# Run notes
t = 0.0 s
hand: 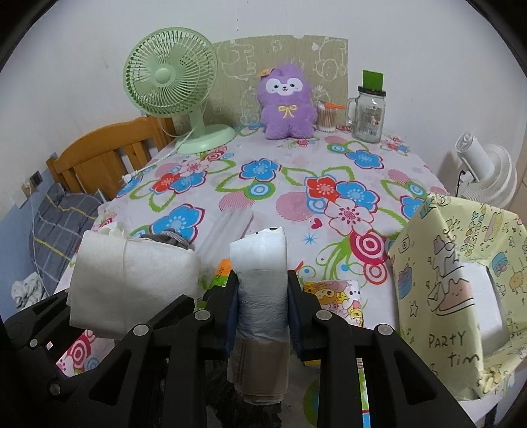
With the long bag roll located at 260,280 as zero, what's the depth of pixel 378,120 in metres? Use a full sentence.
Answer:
The depth of pixel 378,120 exceeds that of the long bag roll located at 260,280 by 0.276 m.
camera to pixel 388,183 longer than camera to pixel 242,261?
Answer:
Yep.
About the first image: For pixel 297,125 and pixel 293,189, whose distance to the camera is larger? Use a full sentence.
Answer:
Of pixel 297,125 and pixel 293,189, the one with the larger depth is pixel 297,125.
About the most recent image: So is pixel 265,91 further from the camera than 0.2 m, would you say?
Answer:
Yep.
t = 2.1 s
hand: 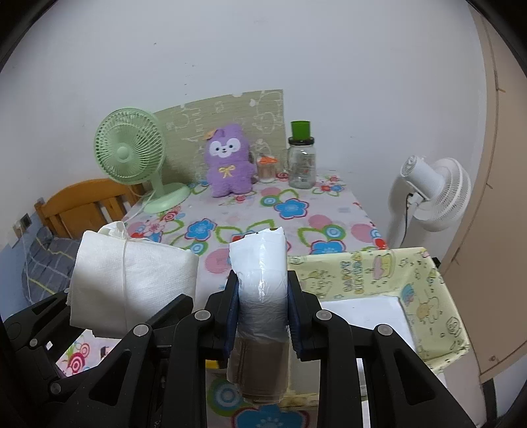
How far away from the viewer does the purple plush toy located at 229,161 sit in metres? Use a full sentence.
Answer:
The depth of the purple plush toy located at 229,161 is 0.536 m.
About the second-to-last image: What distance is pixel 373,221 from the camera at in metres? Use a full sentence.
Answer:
The estimated depth of pixel 373,221 from the camera is 0.243 m.
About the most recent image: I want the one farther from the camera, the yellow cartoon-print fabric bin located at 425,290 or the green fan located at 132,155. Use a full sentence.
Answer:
Measured from the camera, the farther of the yellow cartoon-print fabric bin located at 425,290 and the green fan located at 132,155 is the green fan.
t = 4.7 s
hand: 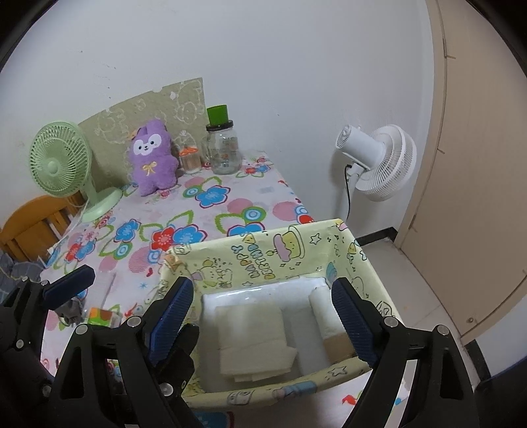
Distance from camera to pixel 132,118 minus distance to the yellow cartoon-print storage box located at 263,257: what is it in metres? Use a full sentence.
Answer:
Along the depth axis, pixel 132,118 lies beyond the yellow cartoon-print storage box located at 263,257 by 0.254 m.
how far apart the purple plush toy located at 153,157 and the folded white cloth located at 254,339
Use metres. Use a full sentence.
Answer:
The actual distance between the purple plush toy located at 153,157 and the folded white cloth located at 254,339 is close to 0.503 m.
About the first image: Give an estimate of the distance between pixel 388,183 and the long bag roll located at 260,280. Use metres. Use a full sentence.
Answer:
The real-world distance between pixel 388,183 and the long bag roll located at 260,280 is approximately 0.313 m.
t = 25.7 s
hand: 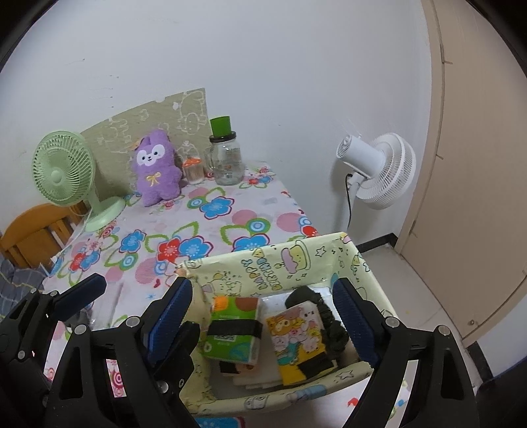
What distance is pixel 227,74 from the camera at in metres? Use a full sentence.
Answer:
The distance from the camera to pixel 227,74 is 0.477 m.
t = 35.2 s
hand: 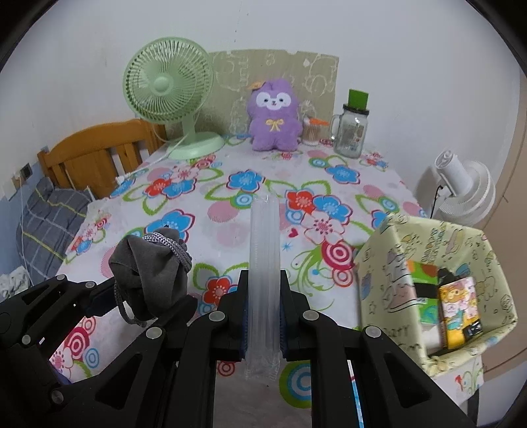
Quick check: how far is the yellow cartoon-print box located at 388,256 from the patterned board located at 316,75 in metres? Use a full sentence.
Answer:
The estimated distance from the patterned board located at 316,75 to the yellow cartoon-print box located at 388,256 is 0.559 m.
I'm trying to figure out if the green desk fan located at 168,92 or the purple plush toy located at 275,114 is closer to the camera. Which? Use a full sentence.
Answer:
The green desk fan located at 168,92 and the purple plush toy located at 275,114 differ in depth, and the closer of them is the green desk fan.
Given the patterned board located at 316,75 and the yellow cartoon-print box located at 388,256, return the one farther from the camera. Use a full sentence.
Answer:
Of the patterned board located at 316,75 and the yellow cartoon-print box located at 388,256, the more remote from the camera is the patterned board.
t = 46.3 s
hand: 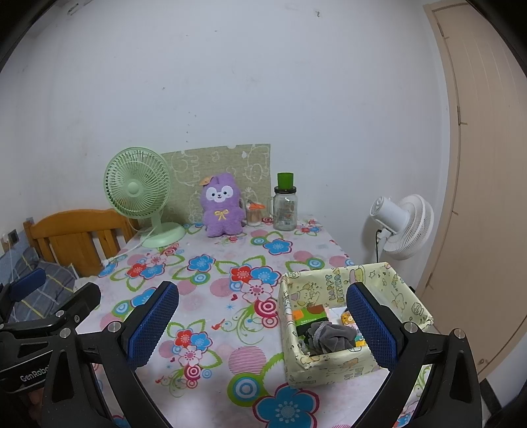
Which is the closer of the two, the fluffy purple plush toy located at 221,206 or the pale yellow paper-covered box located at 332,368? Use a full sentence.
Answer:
Comparing the fluffy purple plush toy located at 221,206 and the pale yellow paper-covered box located at 332,368, the smaller distance from the camera belongs to the pale yellow paper-covered box.
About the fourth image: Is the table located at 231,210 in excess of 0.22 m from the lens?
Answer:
Yep.
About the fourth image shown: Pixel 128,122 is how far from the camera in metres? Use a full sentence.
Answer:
The distance from the camera to pixel 128,122 is 0.473 m.
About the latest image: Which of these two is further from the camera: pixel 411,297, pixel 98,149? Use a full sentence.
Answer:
Of the two, pixel 411,297 and pixel 98,149, the farther is pixel 98,149.
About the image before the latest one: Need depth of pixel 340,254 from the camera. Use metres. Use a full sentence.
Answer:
In camera coordinates, pixel 340,254 has a depth of 0.263 m.
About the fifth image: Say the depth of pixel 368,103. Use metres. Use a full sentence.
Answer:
The camera is separated from pixel 368,103 by 0.491 m.
